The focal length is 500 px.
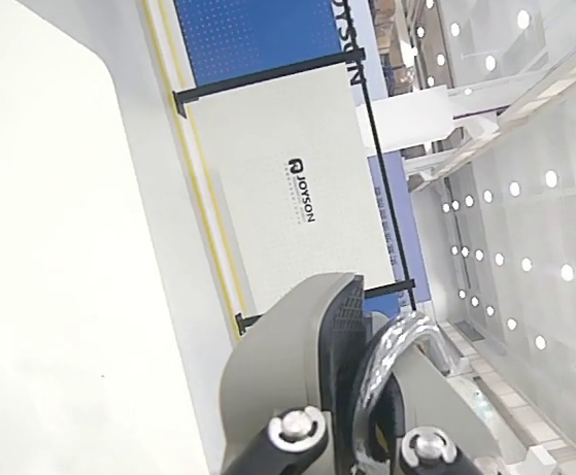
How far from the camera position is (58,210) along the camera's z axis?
47.0 cm

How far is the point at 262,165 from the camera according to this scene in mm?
3267

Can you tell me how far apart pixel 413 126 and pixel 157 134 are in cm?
930.1

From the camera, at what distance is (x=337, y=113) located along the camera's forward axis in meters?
3.167

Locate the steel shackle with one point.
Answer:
(402, 344)

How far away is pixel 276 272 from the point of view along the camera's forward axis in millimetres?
3316

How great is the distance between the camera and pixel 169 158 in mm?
2952

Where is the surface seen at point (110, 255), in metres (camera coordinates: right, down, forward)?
(-0.179, 0.020, 0.542)

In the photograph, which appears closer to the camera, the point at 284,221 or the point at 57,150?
the point at 57,150

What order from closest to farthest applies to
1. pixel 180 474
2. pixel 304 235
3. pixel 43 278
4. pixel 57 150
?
pixel 43 278 < pixel 57 150 < pixel 180 474 < pixel 304 235

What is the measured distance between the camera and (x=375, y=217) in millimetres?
3177

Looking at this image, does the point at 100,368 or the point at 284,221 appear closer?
the point at 100,368

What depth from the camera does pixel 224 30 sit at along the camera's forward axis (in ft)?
10.607

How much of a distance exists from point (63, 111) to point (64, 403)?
0.274 m

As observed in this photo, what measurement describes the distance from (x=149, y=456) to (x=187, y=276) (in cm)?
233.0

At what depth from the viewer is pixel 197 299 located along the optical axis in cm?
287.2

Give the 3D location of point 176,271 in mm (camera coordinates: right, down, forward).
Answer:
(-569, 182, 2686)

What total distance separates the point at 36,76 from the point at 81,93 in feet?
0.252
